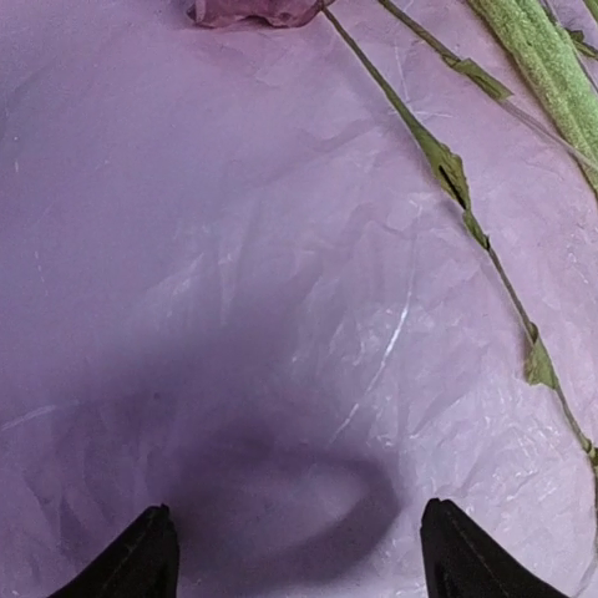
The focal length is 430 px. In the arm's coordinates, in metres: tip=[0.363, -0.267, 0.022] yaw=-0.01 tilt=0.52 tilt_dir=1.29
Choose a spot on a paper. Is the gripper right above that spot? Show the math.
Paper: pixel (197, 287)
Where the gripper would land: (300, 527)
Gap right in the picture ≈ -0.023 m
Gap up in the picture ≈ 0.057 m
Picture right, in the arm's axes = (cos(yaw), sin(yaw)) = (cos(-0.01), sin(-0.01)) = (1.000, -0.010)
Picture up, in the arm's axes = (-sin(yaw), cos(yaw)) = (0.010, 1.000)
Move = gap right * picture right + gap up * picture up = -0.023 * (1.000, -0.010) + 0.057 * (0.010, 1.000) = (-0.022, 0.057) m
Target = tip + move = (0.363, -0.267) + (-0.022, 0.057) = (0.341, -0.210) m
Distance to move = sqrt((-0.022)^2 + 0.057^2) = 0.061 m
Lined up (within 0.02 m)? 0.061 >= 0.02, so no
